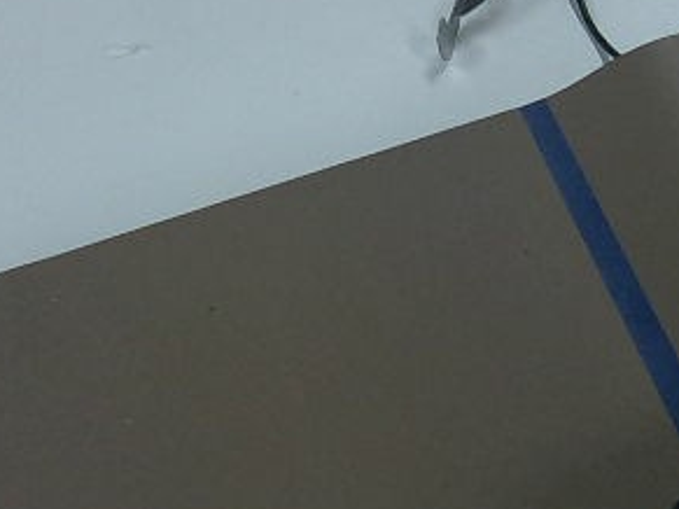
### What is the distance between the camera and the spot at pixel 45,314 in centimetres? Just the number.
37.8

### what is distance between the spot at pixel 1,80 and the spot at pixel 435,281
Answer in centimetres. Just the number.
32.6

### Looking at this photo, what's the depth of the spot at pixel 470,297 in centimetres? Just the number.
35.0

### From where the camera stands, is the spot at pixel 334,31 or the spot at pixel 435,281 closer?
spot at pixel 435,281

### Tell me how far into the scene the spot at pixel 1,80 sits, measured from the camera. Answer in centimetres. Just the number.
58.7

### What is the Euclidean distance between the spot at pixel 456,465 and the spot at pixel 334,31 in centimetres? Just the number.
30.6

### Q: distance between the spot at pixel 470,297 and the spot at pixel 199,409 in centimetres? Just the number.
9.3

